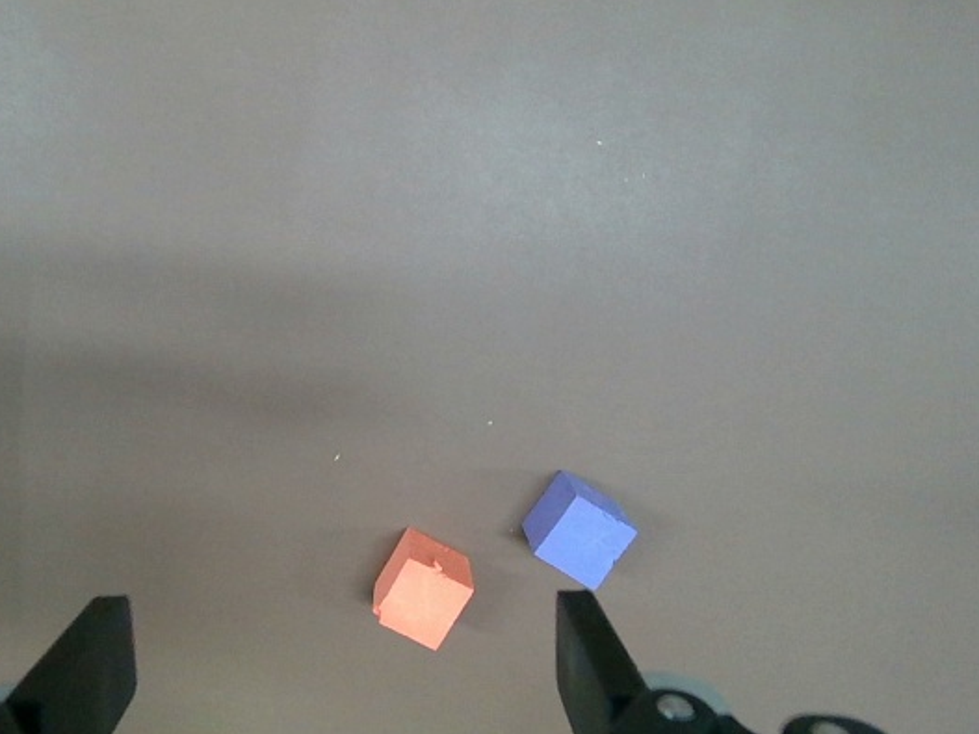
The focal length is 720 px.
I need to center on the orange block at pixel [422, 588]. Shift left or right?
Right.
How much more must the gripper move forward for its fingers to be level with the orange block at pixel [422, 588] (inches)?
About 15.0 inches.
